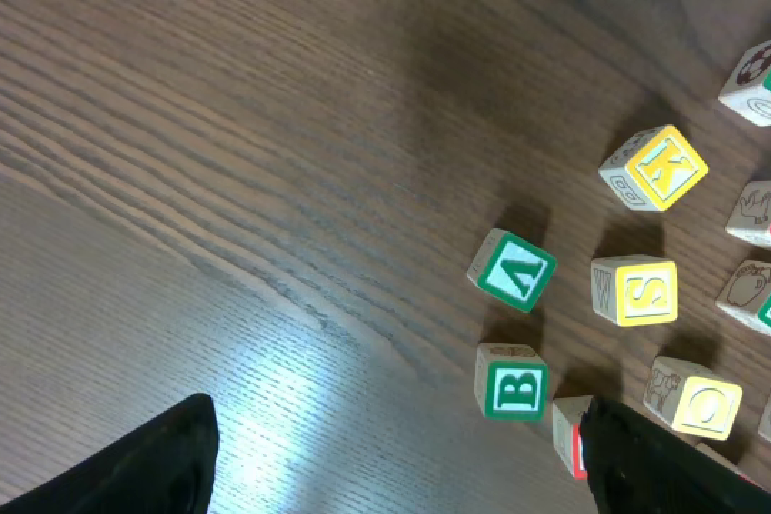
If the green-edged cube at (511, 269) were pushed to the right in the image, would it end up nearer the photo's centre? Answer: No.
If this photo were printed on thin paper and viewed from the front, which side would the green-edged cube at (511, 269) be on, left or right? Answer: Right.
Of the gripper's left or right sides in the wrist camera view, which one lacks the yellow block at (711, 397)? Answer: Left.
